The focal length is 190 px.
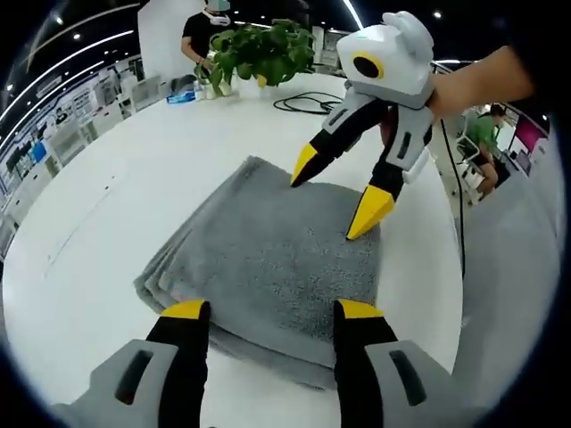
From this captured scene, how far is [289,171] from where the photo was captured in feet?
0.88

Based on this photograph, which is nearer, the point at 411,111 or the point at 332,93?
the point at 411,111

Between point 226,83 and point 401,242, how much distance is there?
68.3cm

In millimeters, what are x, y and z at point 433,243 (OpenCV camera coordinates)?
(205, 34, 190)

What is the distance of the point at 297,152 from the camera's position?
0.31 metres

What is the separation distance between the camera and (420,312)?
0.445 feet

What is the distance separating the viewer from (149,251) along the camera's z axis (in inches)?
6.92

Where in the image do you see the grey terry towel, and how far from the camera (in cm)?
[268, 259], 14.2 cm

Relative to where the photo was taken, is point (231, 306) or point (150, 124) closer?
point (231, 306)

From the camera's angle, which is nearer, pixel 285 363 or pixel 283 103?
pixel 285 363

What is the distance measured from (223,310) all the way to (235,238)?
0.06 meters

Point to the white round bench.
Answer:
(116, 178)

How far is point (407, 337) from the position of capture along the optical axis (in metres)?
0.12

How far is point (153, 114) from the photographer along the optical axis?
0.54m

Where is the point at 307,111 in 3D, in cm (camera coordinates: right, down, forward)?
(7.5, -29.0, 45.1)

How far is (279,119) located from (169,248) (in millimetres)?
384

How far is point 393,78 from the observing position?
3.83 inches

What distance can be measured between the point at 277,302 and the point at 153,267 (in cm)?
10.7

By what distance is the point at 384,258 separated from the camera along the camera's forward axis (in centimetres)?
17.9
